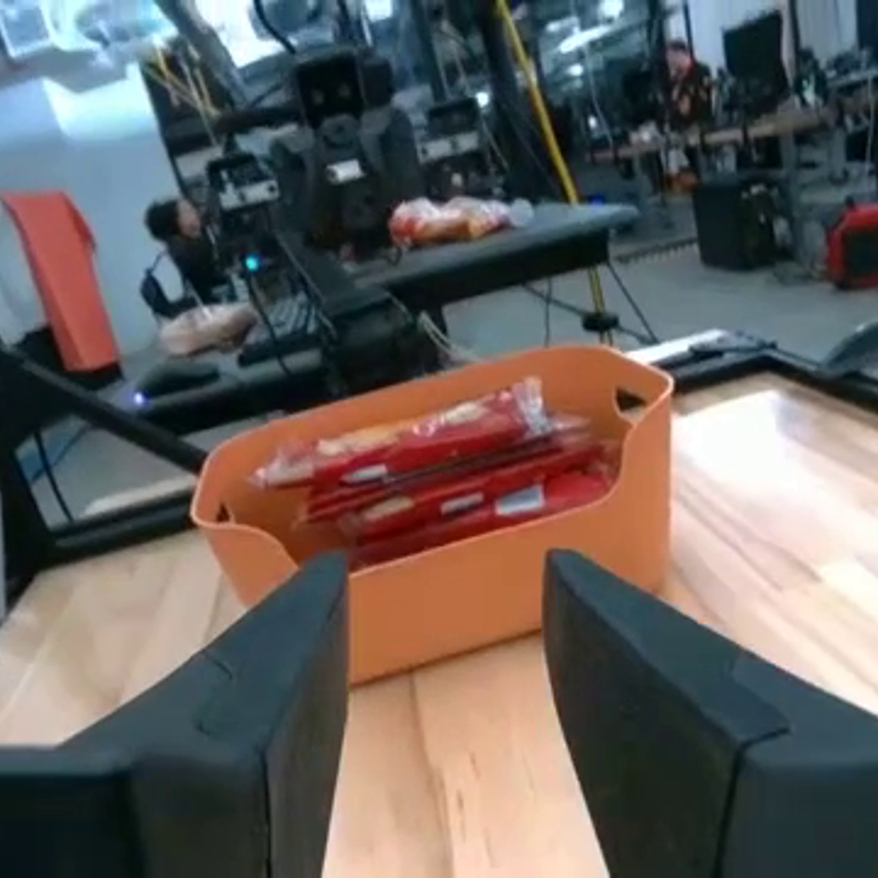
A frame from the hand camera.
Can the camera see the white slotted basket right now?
No.
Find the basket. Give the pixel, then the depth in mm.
(445, 586), 418 mm
